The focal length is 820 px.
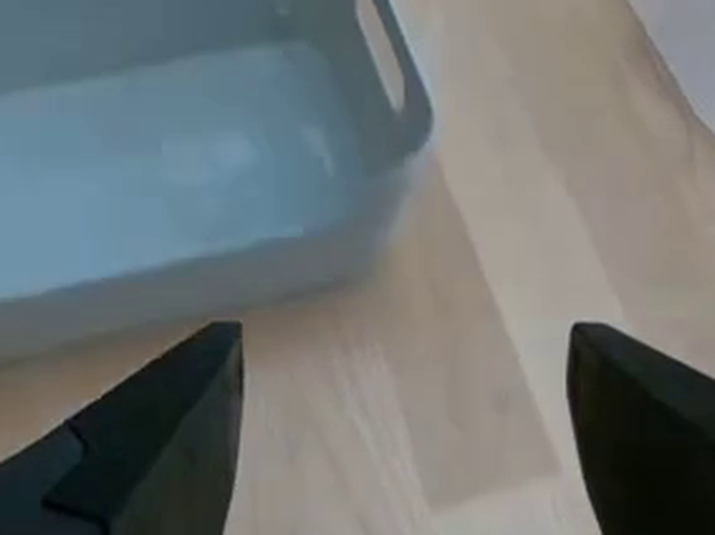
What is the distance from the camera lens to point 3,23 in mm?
316

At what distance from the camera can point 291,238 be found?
0.263 meters

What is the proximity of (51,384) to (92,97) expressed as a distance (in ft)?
0.424

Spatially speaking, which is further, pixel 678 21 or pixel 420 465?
pixel 678 21

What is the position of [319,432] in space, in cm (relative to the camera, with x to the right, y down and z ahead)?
(-1.4, 5.7, 29.0)

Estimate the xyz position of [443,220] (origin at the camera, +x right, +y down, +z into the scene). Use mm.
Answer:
(34, -19, 331)

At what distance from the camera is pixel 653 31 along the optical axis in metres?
0.377

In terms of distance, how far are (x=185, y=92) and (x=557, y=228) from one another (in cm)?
16.9

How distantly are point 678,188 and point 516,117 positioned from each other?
7.3 centimetres

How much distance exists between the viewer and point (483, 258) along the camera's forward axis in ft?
1.064

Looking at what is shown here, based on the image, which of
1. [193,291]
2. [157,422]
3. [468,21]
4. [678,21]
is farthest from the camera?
[468,21]

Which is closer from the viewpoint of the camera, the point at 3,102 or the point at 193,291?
the point at 193,291

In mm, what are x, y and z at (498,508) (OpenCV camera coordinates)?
(47, 80, 281)

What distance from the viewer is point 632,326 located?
1.031 feet

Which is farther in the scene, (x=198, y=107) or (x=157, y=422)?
(x=198, y=107)

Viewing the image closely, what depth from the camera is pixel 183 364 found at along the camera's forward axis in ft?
0.292

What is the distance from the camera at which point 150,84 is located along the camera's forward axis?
13.91 inches

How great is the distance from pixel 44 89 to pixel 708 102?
289 mm

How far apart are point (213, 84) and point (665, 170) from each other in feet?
0.650

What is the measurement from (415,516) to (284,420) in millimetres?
55

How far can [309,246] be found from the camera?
273mm

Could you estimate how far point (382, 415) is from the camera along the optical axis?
294 mm

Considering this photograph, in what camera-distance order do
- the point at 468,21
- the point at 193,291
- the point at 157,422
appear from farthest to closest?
the point at 468,21
the point at 193,291
the point at 157,422
